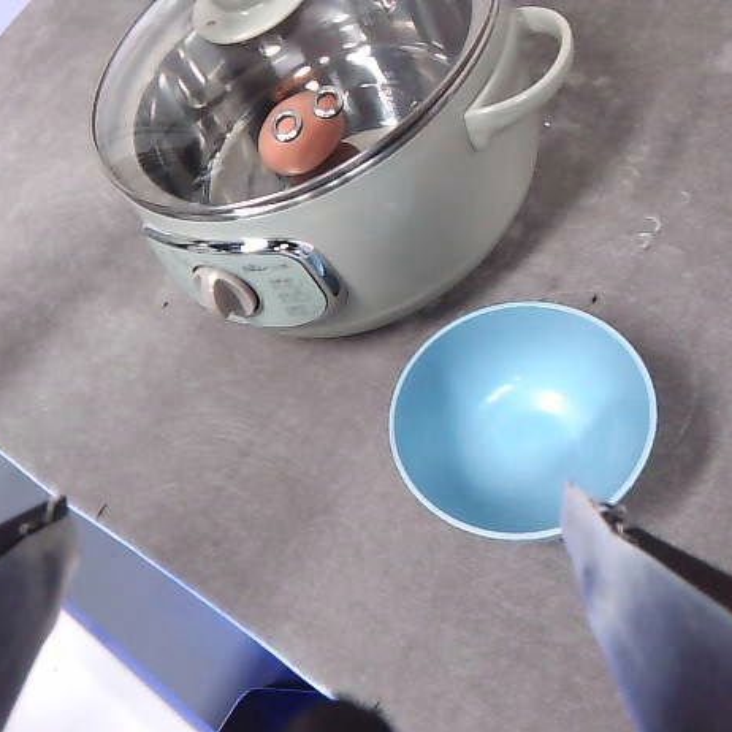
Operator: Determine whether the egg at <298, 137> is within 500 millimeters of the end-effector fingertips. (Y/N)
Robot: Y
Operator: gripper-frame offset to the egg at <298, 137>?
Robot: 16 millimeters to the left, 52 millimeters up and 342 millimeters forward
